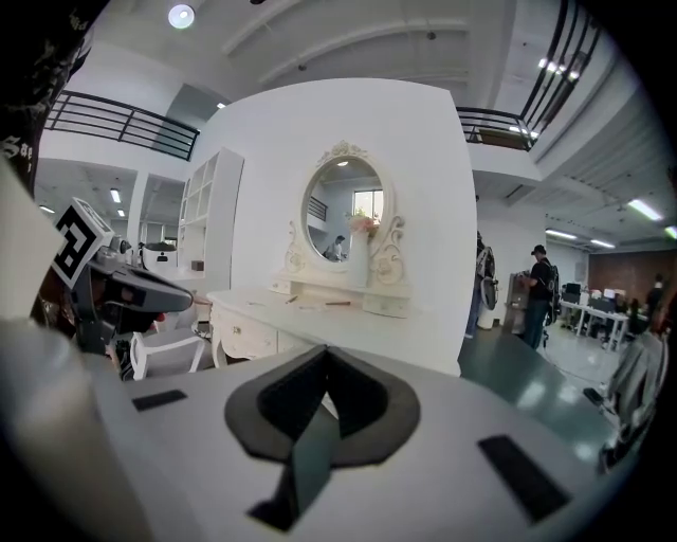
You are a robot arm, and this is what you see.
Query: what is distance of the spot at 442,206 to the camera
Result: Somewhere near 58.8cm.
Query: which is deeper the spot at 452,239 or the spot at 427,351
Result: It would be the spot at 452,239.
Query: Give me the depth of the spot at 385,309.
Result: That's 56.8cm.
